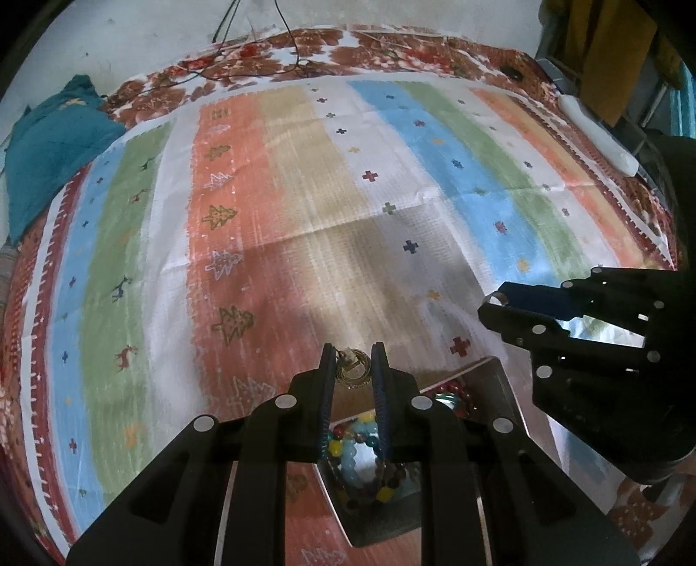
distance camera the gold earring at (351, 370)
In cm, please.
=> 12.3
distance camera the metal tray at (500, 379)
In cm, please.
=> 16.0
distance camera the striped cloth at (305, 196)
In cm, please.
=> 29.9
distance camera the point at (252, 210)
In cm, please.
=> 28.5
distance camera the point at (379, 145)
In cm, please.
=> 35.0
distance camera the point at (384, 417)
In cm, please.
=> 7.6
